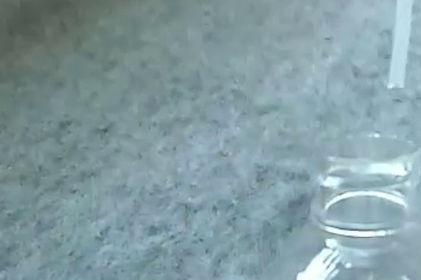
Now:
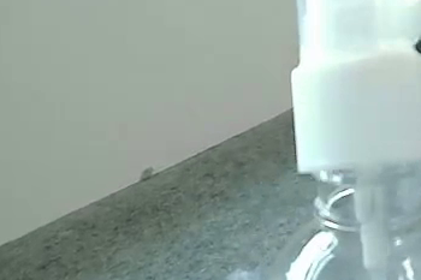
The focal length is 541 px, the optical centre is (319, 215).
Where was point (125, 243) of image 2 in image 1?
[24, 46]
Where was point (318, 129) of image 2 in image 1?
moved
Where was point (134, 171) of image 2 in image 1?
out of view
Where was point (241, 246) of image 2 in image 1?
[161, 41]
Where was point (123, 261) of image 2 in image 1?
[24, 67]
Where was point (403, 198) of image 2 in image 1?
moved
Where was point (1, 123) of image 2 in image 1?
out of view
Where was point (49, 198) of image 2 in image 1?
out of view
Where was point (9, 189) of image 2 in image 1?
out of view
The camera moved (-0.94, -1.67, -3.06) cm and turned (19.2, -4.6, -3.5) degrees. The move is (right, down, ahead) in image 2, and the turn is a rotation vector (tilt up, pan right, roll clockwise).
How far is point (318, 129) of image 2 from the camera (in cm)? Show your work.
Match in image 1: it moved, so can't triangulate
Depth ≈ 9.3 cm
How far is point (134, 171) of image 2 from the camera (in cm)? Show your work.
Match in image 1: out of view, so can't triangulate
Depth ≈ 50.2 cm
